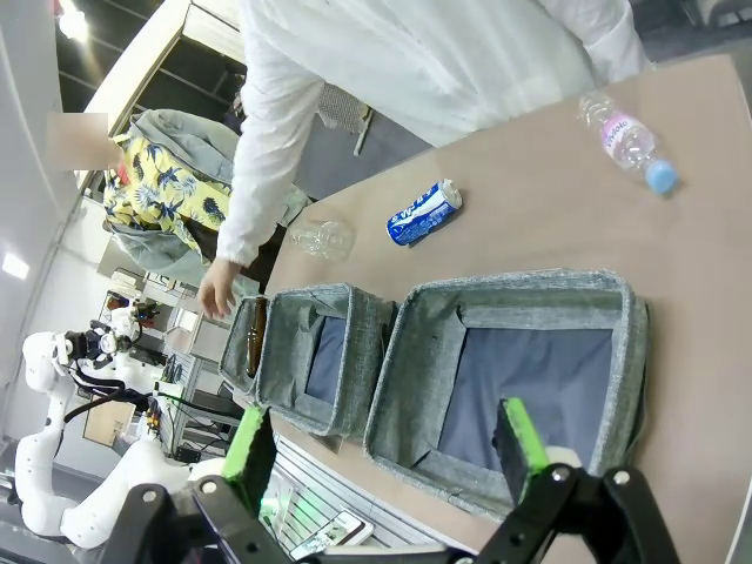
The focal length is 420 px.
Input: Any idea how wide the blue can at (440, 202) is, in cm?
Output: 4.9 cm.
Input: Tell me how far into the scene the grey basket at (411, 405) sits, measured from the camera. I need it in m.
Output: 0.520 m.
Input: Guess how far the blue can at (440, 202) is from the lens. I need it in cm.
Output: 61.3 cm.
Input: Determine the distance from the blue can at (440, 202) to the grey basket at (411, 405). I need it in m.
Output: 0.296 m.
